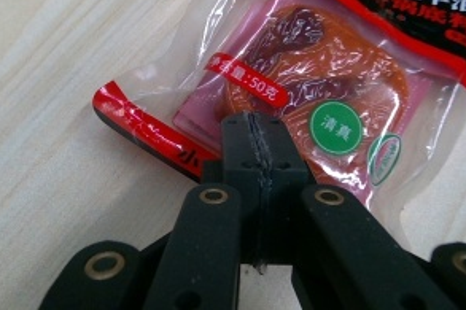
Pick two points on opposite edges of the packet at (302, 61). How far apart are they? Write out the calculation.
Physical span: about 12.1 cm
Endpoints: (186, 15), (461, 125)
Span in the image = sqrt((461 - 186)^2 + (125 - 15)^2) = 296 px
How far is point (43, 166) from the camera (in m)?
0.12
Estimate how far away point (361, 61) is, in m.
0.12
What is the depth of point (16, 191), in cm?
11.6
